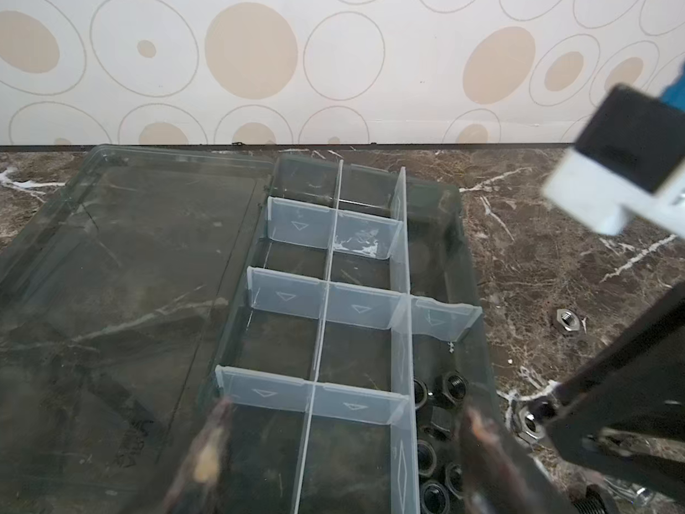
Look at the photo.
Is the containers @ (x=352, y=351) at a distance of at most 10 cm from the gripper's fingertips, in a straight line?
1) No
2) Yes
1
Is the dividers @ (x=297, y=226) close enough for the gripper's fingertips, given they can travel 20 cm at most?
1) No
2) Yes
1
